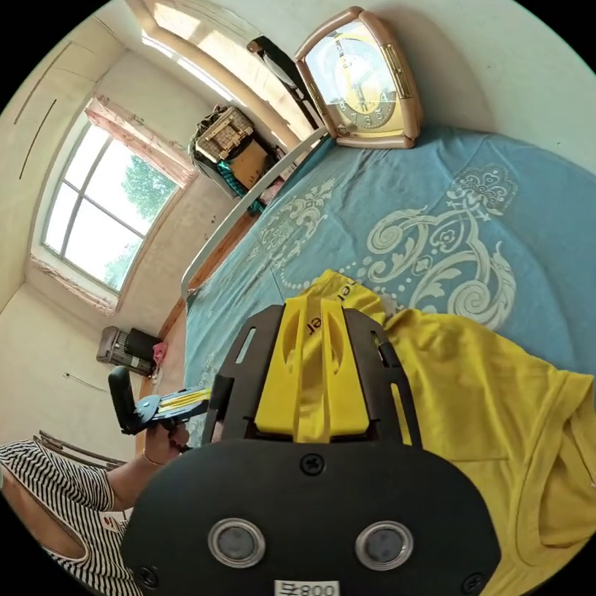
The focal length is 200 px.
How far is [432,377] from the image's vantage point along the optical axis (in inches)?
7.60

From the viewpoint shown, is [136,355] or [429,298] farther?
[136,355]

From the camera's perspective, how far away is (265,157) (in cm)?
218.2

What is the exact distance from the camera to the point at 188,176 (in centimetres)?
254.2

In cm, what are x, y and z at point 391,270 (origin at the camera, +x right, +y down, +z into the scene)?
(15.6, -4.8, 31.8)

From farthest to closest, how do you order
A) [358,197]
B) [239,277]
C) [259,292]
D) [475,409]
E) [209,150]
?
[209,150], [239,277], [259,292], [358,197], [475,409]

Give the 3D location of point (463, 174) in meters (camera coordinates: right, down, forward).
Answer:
(0.318, -0.248, 0.276)

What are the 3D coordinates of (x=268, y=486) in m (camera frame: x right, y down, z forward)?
(-0.008, 0.047, 0.038)

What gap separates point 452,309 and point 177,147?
3.56 m

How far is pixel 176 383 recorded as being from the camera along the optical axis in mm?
2714

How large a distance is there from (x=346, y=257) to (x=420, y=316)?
0.685 ft

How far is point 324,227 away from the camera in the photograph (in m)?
0.50

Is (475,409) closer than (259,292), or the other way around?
(475,409)

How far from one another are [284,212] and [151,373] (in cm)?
480.4

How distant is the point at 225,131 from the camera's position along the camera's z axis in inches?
66.53

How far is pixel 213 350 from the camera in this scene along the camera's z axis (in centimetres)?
59.8

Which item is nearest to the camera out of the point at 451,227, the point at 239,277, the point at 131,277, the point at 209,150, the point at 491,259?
the point at 491,259

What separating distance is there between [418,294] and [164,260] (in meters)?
4.00

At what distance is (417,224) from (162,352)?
14.914ft

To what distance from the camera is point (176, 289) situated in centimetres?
365.2

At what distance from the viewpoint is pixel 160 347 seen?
11.751 ft

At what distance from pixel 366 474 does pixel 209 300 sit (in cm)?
85.7

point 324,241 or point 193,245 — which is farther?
point 193,245
